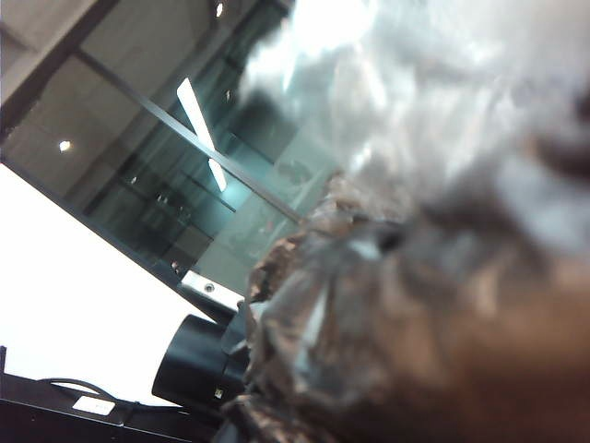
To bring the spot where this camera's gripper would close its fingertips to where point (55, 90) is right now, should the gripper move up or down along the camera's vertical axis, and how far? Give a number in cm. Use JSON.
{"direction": "up", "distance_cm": 87.5}

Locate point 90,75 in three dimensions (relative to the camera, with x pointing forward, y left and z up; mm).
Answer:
(2876, 1429, 988)

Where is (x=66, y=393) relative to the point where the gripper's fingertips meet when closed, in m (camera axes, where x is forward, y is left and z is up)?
(0.238, 0.176, -0.100)

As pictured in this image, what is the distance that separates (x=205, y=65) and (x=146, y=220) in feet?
4.567

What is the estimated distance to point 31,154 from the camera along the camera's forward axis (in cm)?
291.6

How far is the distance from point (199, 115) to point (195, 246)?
3.615 ft

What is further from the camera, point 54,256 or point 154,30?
point 154,30

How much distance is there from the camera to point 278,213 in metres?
2.844

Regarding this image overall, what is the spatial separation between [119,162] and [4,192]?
2782 mm

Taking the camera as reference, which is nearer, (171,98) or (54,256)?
(54,256)

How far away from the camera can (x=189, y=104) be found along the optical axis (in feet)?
11.704

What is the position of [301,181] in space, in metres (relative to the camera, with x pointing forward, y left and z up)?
(2.829, -0.011, 0.263)

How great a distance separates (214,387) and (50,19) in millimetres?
2739

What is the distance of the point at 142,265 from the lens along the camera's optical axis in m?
0.915

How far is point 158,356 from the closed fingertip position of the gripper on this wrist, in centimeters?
87.0

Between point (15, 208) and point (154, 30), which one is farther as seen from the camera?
point (154, 30)

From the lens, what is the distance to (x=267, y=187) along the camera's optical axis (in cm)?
281.9

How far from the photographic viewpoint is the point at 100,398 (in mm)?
338

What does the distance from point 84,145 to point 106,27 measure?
97.6cm

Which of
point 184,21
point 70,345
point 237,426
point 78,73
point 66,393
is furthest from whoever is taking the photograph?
point 184,21

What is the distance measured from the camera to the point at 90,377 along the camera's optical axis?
864 millimetres

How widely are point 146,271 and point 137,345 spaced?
153 millimetres

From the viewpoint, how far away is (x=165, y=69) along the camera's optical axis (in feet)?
11.371

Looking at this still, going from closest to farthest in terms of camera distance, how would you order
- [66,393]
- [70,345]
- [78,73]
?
[66,393] → [70,345] → [78,73]

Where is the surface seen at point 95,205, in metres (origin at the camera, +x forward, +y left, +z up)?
(3.507, 1.705, 0.124)

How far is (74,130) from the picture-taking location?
3099mm
